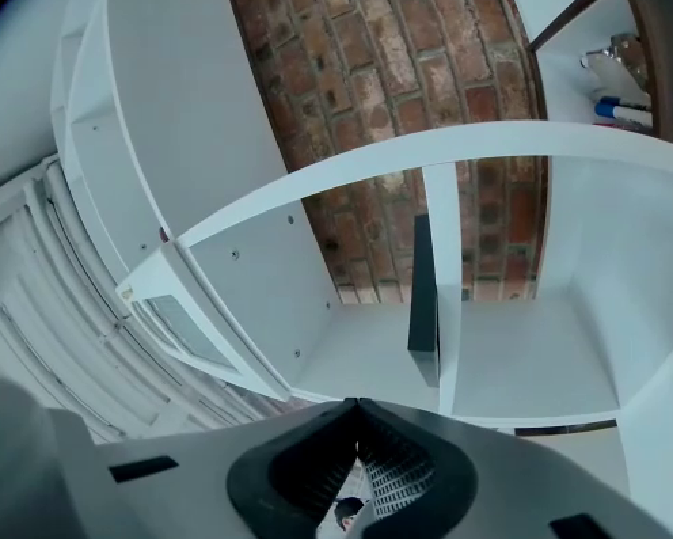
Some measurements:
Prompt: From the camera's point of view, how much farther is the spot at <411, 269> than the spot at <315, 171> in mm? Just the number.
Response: 341

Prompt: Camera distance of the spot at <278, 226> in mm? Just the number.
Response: 322

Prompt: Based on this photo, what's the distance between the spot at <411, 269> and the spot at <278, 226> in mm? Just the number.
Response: 298

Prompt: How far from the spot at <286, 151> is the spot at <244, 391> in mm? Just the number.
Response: 1775

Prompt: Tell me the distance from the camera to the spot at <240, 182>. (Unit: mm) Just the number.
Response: 286

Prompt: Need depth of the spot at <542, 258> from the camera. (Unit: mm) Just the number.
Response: 248

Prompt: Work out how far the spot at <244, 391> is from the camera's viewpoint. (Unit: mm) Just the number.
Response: 1476

